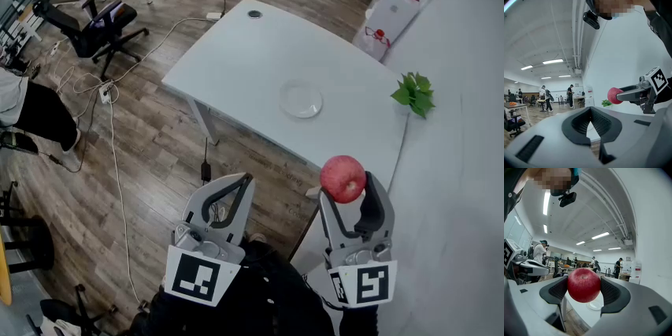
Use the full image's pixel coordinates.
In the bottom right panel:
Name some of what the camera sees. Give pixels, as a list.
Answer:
- plate (595, 305)
- apple (583, 285)

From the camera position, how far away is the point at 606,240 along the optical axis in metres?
4.618

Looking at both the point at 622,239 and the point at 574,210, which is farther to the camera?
the point at 622,239

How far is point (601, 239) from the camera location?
14.695ft

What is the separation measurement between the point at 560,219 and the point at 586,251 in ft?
15.849

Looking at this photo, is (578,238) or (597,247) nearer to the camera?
(578,238)

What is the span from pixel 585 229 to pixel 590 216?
49.56 inches

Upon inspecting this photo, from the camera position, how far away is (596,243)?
5527 mm

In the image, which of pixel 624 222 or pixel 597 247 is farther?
pixel 597 247

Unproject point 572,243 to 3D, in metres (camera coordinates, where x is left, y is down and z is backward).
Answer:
(1.832, -1.031, -5.628)

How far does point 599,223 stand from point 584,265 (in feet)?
14.462

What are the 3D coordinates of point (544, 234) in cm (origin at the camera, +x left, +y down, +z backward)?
(429.9, -178.3, -381.3)

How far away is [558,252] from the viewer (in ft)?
17.664

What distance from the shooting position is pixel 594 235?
428.9 centimetres

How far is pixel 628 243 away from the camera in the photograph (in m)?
3.160

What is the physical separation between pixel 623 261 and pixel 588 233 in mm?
4287

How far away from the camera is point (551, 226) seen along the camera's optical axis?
3.405 metres

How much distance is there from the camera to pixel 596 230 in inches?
141.14
